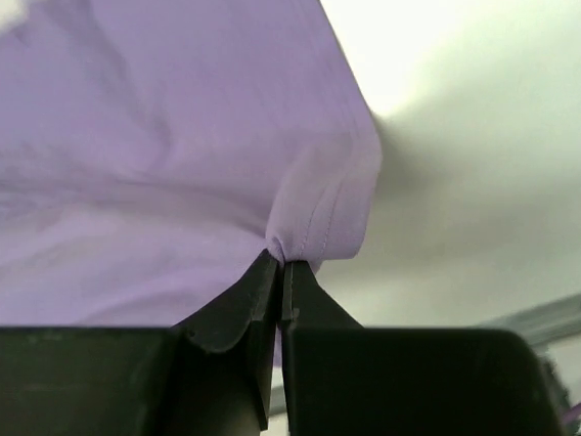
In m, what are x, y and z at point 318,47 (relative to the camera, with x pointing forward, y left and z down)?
(0.329, -0.023, -0.141)

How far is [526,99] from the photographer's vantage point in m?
0.297

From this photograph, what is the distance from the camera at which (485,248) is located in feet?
1.106

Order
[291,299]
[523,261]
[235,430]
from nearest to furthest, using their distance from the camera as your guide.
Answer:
[235,430] < [291,299] < [523,261]

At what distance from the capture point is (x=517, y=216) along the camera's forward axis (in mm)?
322

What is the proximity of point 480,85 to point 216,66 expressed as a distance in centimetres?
21.6

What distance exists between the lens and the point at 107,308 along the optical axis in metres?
0.382

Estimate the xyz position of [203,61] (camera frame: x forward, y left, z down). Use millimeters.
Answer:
(344, 75, -134)

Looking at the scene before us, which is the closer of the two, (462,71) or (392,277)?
(462,71)

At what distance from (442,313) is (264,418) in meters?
0.301

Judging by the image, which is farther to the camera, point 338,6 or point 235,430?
point 338,6

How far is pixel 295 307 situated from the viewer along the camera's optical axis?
3.58 inches

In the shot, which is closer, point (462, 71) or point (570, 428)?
point (462, 71)

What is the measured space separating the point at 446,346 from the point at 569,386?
0.410 metres

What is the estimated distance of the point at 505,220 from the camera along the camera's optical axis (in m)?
0.325

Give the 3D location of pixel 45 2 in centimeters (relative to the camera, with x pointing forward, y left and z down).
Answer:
(37.9, 23.2, -20.4)

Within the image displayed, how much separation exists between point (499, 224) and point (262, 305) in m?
0.296

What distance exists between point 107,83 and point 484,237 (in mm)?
355

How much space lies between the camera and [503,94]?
30.1 centimetres

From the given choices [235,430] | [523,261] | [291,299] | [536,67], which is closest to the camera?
[235,430]

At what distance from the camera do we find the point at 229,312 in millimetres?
88

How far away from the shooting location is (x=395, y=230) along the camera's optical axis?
0.358 meters

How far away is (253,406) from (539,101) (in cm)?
31.5
